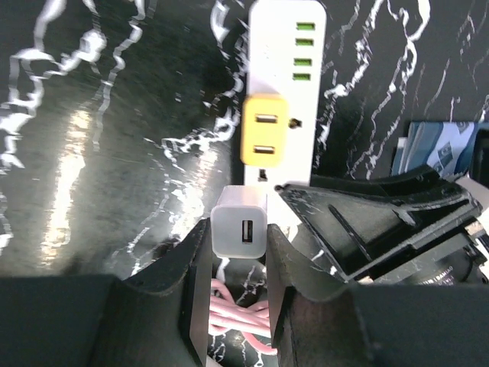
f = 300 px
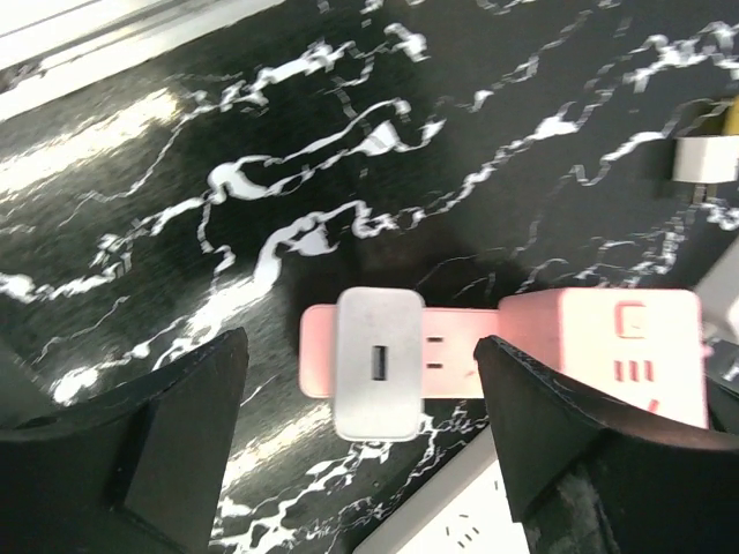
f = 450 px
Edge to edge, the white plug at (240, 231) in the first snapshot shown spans 2.6 cm.
